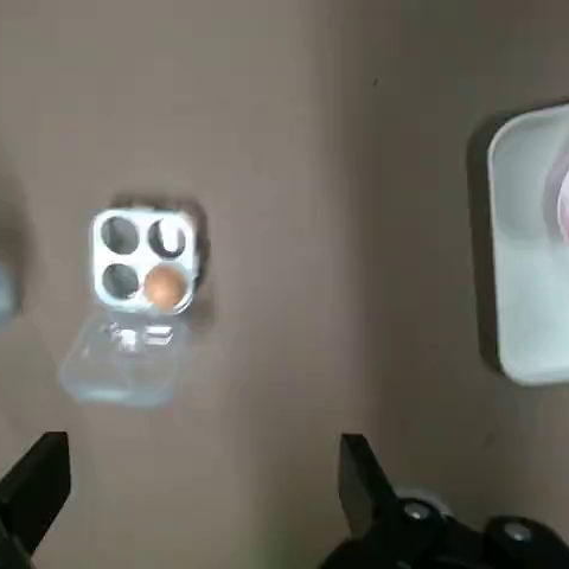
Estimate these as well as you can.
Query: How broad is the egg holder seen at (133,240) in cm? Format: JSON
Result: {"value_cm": 11.1}
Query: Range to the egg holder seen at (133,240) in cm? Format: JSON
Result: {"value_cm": 47.1}
